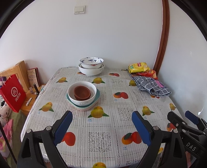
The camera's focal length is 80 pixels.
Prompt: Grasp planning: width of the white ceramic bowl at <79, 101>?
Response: It measures about 5 in.

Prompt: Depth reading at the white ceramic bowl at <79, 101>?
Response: About 11 in.

